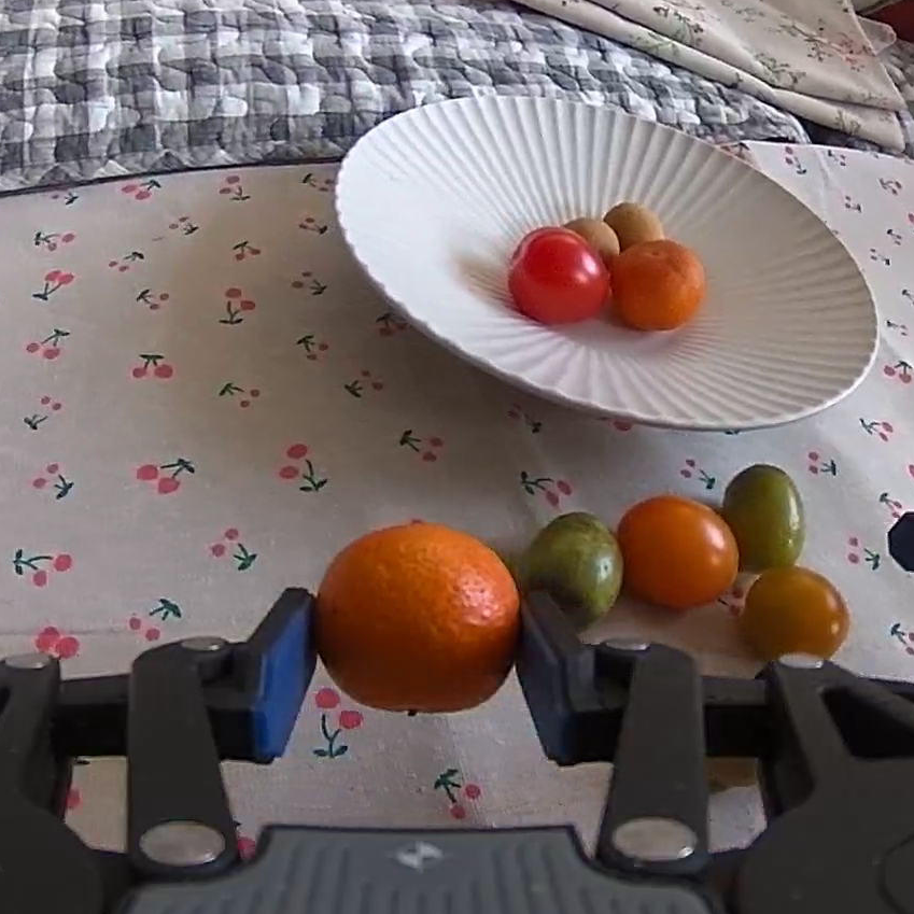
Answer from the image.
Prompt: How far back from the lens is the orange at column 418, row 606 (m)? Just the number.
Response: 0.130

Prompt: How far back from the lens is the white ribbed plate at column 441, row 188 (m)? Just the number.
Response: 0.320

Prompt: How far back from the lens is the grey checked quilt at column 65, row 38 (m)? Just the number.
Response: 0.332

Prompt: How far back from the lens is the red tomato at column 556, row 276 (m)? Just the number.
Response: 0.279

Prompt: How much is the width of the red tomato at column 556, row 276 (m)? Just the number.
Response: 0.037

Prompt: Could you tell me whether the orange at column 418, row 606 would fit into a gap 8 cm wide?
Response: Yes

